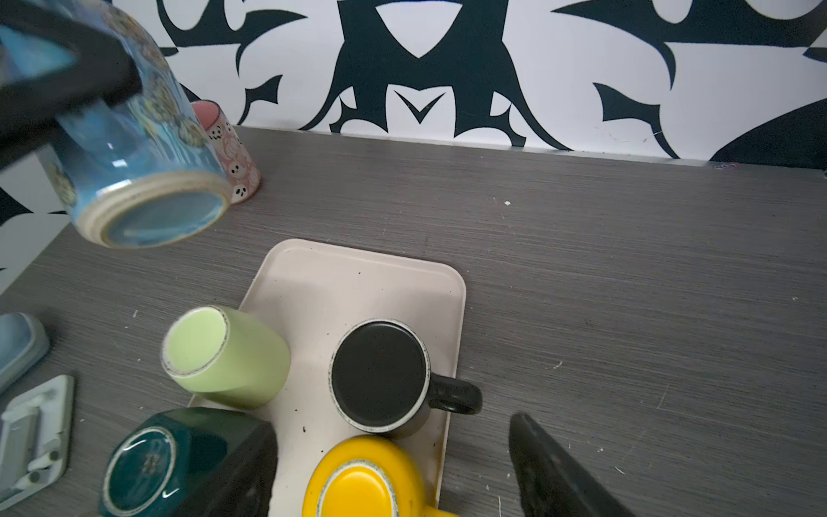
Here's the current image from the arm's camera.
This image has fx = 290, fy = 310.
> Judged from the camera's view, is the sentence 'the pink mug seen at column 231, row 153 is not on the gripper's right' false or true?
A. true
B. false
A.
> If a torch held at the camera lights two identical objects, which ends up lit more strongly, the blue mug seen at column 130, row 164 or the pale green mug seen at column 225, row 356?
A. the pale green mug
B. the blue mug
B.
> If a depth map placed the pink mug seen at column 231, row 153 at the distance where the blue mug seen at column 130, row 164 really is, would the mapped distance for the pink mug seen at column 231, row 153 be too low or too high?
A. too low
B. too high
A.
